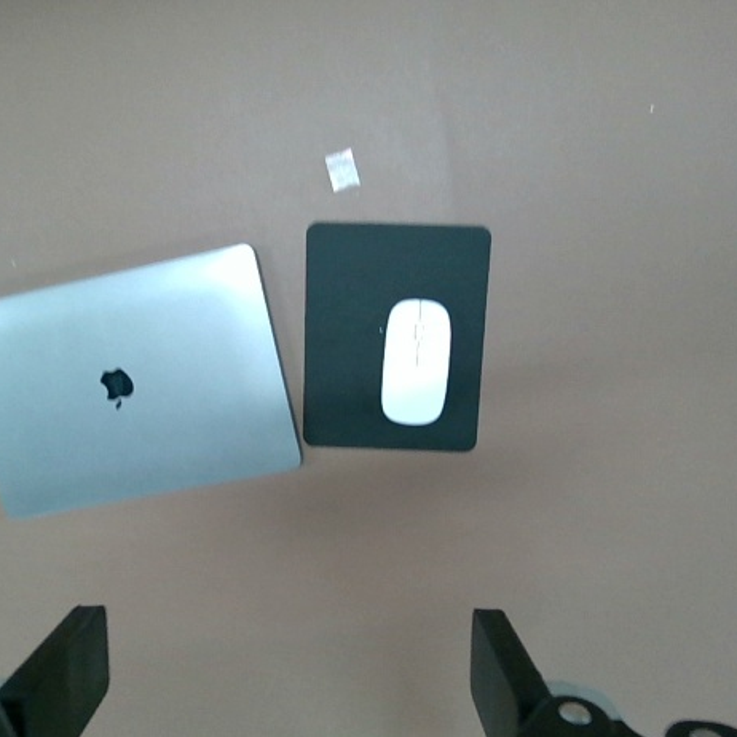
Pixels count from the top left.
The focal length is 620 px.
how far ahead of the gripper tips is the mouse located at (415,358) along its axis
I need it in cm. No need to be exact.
41

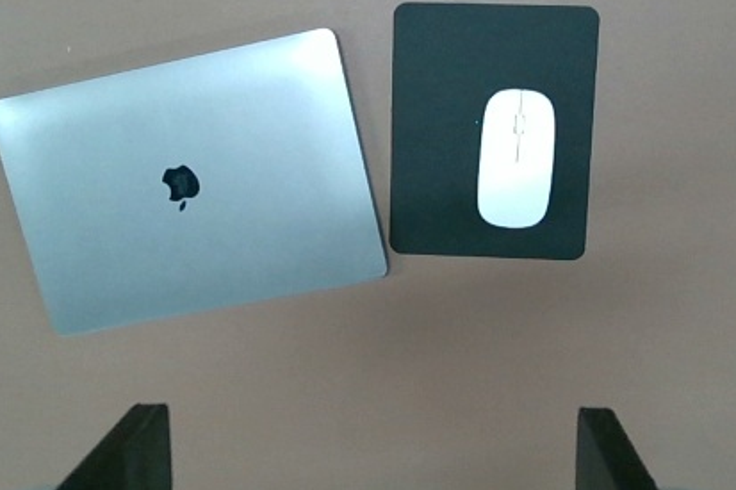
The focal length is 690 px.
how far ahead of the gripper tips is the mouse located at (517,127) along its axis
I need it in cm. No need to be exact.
40

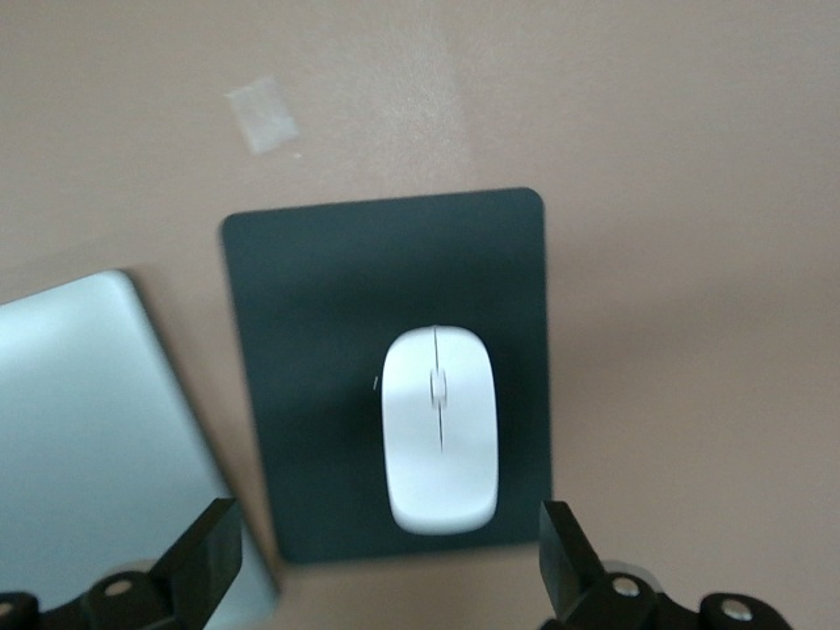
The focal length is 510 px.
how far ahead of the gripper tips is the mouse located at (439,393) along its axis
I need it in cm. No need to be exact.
10

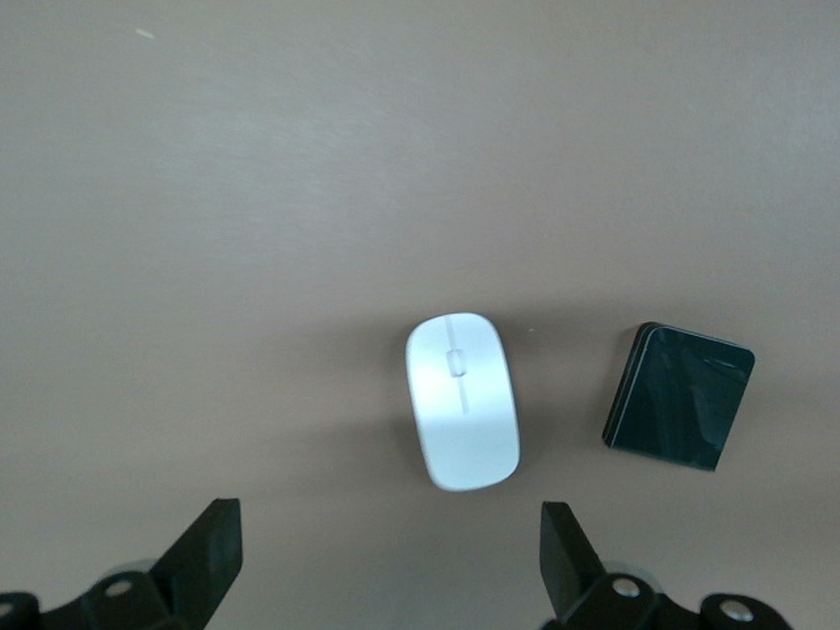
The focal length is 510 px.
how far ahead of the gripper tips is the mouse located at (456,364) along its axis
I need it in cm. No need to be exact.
14

